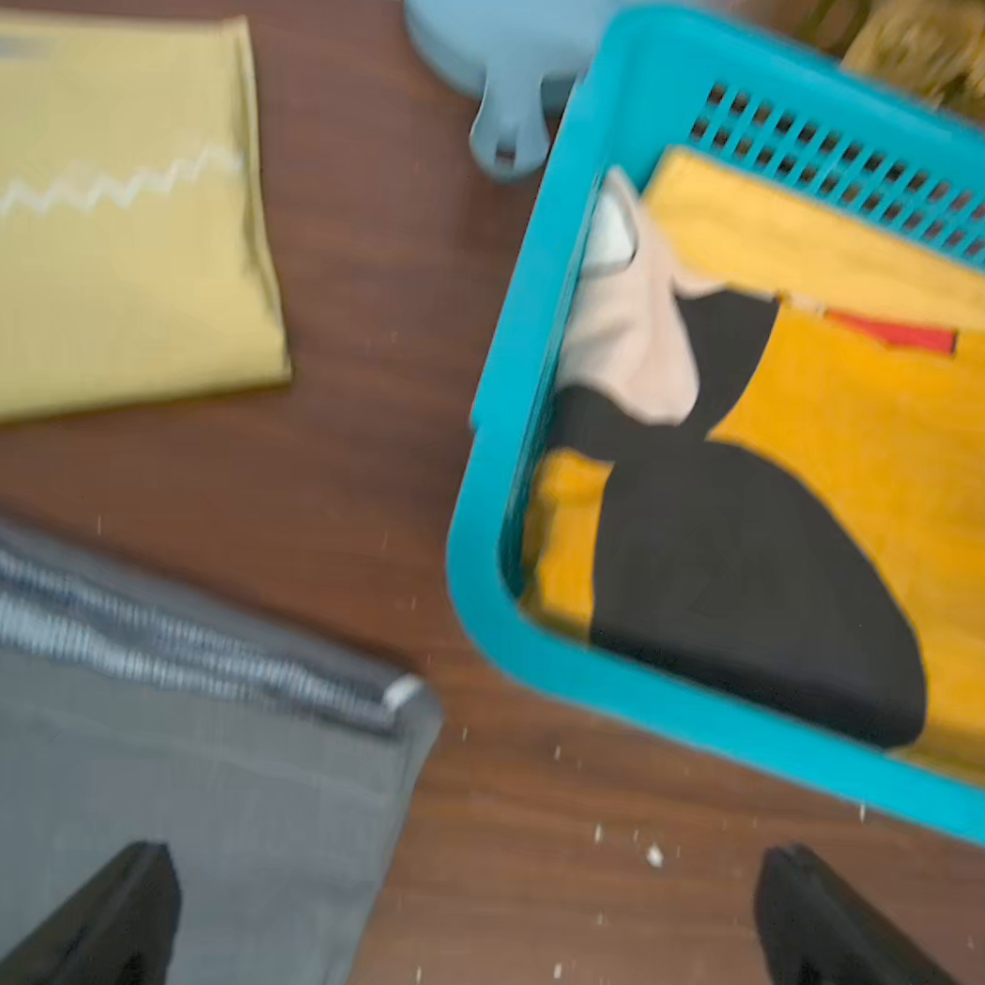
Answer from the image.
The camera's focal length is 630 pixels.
Compared with the fingertips, the basket at pixel column 739, row 715 sits off to the side by 71 mm right.
Along the tool axis, the pillowcase at pixel column 984, row 523 sits beyond the tool tip by 175 mm.
The gripper's remaining advance to be level with the basket at pixel column 739, row 715 is 59 mm.
The side-to-side move that centers the gripper on the pillowcase at pixel column 984, row 523 is 227 mm right.
